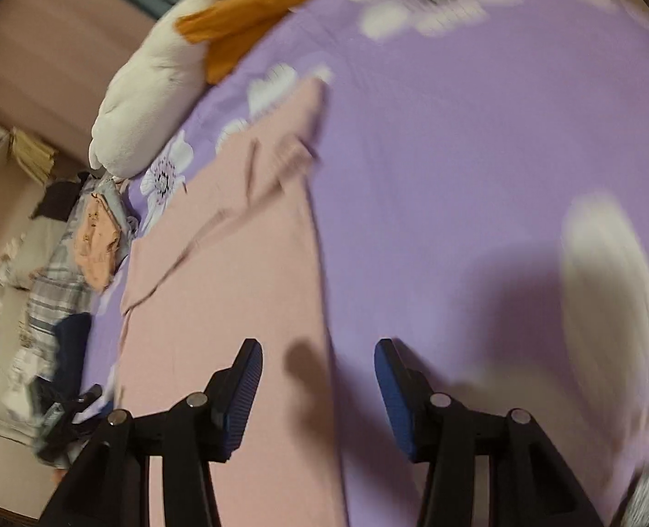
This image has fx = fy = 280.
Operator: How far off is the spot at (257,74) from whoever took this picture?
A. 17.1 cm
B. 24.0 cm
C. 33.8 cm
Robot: C. 33.8 cm
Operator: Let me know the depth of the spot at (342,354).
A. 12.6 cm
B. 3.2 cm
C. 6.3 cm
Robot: A. 12.6 cm
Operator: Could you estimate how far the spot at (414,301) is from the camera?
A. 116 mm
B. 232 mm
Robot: A. 116 mm
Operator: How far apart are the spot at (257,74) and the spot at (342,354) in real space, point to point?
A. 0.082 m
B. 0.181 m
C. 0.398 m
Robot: C. 0.398 m
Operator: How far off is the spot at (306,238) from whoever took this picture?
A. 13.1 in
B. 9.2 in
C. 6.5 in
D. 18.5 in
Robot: C. 6.5 in
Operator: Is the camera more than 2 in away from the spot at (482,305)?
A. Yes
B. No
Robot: A. Yes
